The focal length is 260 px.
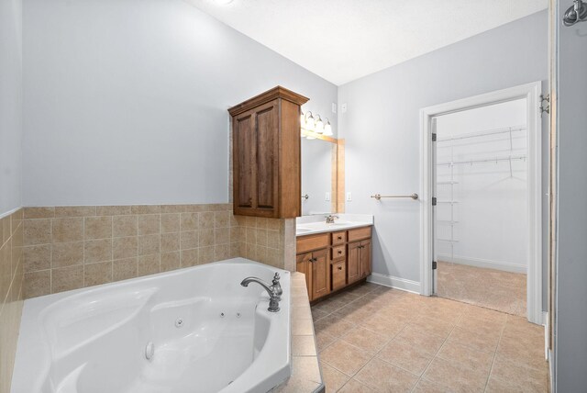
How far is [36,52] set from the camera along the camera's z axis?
1.47 meters

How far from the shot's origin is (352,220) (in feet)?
11.3

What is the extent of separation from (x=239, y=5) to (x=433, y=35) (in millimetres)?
1860

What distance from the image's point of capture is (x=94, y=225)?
5.37 feet

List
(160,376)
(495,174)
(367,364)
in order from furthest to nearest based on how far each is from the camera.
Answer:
(495,174)
(367,364)
(160,376)

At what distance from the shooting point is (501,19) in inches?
91.4

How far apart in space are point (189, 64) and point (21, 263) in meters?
1.69

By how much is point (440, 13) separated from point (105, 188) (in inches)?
117

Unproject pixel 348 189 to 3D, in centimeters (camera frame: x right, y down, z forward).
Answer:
(75, -9, 349)

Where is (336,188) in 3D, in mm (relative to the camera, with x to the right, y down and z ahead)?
(586, -107, 3562)

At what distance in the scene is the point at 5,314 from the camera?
29.1 inches

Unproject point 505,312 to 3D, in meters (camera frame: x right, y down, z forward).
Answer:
(1.95, 1.07, 2.38)

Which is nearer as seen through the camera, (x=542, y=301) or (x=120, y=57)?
(x=120, y=57)

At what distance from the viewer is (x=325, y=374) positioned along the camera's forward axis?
1.61 metres

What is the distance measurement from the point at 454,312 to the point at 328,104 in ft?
9.01

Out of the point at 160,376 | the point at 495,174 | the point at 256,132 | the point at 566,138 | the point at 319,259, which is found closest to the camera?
the point at 566,138

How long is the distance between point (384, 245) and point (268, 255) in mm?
1645

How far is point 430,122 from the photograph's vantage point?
2.83 meters

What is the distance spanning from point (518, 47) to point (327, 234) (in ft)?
7.84

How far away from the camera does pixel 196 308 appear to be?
1813mm

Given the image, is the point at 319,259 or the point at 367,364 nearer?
the point at 367,364

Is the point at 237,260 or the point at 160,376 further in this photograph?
the point at 237,260

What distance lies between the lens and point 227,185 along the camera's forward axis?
2.31 metres
